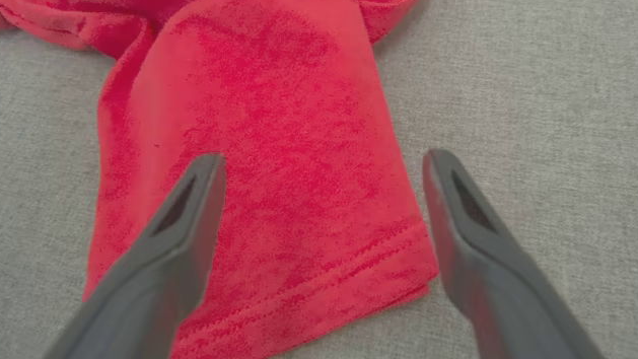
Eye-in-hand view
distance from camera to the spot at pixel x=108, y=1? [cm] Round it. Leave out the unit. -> 22
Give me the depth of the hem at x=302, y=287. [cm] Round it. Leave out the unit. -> 16
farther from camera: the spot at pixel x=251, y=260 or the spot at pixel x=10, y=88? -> spot at pixel x=10, y=88
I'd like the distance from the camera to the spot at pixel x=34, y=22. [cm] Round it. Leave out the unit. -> 24
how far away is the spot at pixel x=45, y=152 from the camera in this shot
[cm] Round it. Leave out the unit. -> 22
